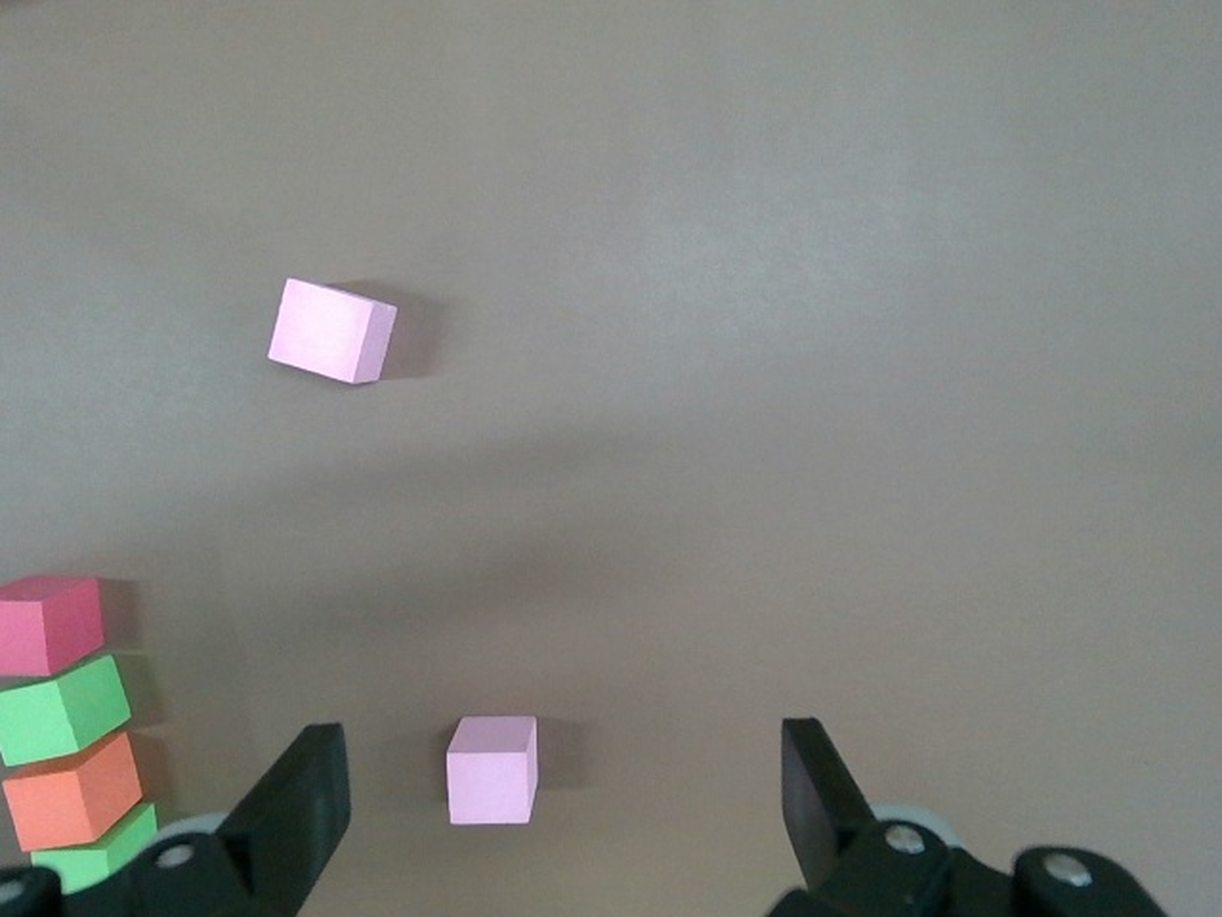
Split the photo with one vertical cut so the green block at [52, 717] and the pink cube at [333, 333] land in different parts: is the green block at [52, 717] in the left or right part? Left
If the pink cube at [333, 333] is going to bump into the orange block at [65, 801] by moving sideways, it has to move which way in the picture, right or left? Left
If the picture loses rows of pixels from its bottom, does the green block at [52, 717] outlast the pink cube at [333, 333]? No
